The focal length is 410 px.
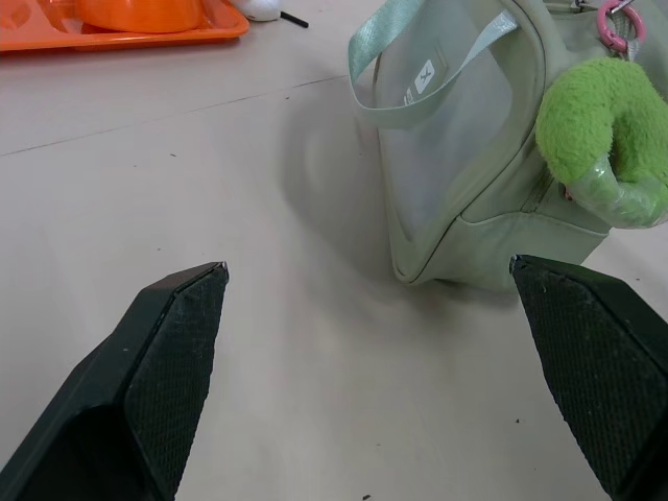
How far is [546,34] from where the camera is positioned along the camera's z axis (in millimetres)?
151

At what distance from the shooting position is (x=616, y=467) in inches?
2.53

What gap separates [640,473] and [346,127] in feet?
1.044

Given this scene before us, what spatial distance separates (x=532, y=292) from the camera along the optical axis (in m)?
0.094

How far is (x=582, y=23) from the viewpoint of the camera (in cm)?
16.8

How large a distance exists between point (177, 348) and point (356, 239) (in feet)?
0.656

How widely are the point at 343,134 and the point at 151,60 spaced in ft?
0.600

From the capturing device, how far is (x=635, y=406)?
61mm

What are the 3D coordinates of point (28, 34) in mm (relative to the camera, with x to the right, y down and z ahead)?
(-242, -167, 311)

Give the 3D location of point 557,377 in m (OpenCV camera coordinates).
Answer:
(0.045, 0.026, 0.082)

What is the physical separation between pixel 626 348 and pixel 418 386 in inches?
6.07

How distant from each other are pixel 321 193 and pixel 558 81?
16.8 centimetres

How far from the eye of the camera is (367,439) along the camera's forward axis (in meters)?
0.184

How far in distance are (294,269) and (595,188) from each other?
153 millimetres

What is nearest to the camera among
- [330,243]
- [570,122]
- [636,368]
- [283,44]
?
[636,368]

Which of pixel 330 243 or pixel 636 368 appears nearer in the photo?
pixel 636 368

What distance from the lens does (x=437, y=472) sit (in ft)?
0.584

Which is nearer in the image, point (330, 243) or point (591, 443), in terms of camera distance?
point (591, 443)

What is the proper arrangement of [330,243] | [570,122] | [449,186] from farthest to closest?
1. [330,243]
2. [449,186]
3. [570,122]

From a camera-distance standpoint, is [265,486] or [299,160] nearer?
[265,486]

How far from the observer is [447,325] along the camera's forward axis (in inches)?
9.28

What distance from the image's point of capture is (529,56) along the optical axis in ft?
0.506

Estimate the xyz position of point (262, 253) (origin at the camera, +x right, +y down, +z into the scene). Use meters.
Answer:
(-0.045, 0.002, 0.241)
